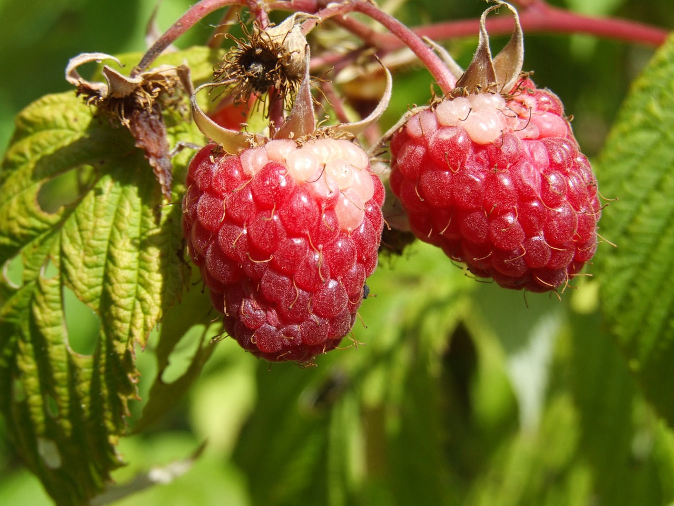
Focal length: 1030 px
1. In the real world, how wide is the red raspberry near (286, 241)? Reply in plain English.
The physical width of the red raspberry near (286, 241) comes out to 1.7 cm.
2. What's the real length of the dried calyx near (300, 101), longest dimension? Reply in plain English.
Measured end to end, the dried calyx near (300, 101) is approximately 1.8 cm.
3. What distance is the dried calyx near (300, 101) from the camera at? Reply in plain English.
The distance between the lens and the dried calyx near (300, 101) is 9.3 cm.
